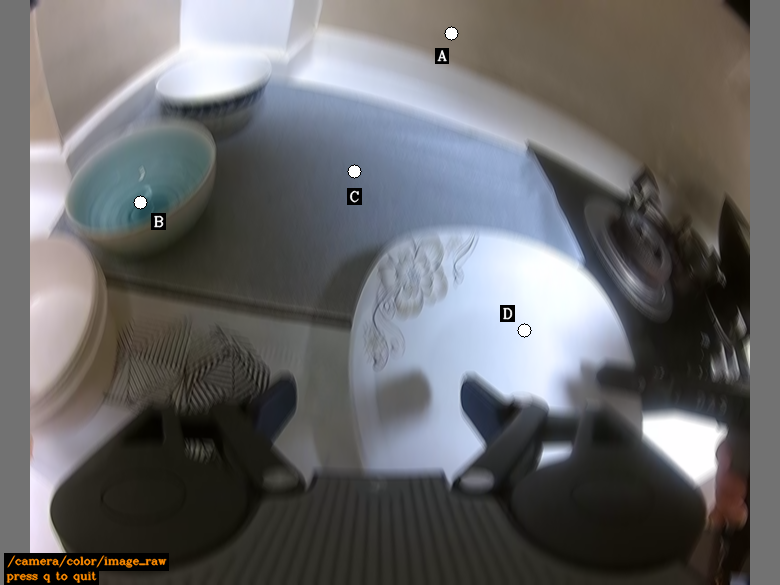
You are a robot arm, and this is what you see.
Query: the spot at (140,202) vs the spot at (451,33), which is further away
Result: spot at (451,33)
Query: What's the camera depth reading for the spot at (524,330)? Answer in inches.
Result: 8.1
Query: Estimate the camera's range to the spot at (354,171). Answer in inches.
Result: 11.7
